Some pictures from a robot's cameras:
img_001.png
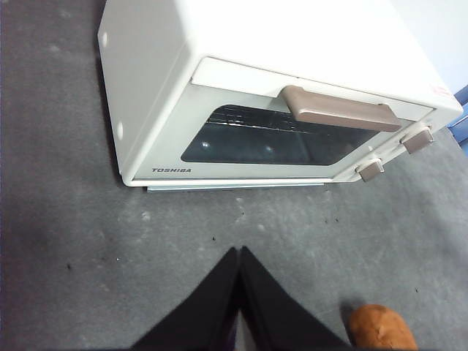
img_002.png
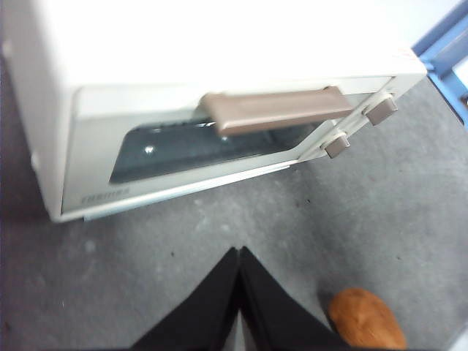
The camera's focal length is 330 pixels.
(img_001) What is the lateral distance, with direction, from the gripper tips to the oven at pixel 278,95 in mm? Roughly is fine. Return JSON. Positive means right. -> {"right_mm": 29}
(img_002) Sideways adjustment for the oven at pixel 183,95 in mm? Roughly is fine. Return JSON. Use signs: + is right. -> {"right_mm": -35}
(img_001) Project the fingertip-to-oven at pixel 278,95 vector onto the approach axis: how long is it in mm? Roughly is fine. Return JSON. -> {"answer_mm": 161}
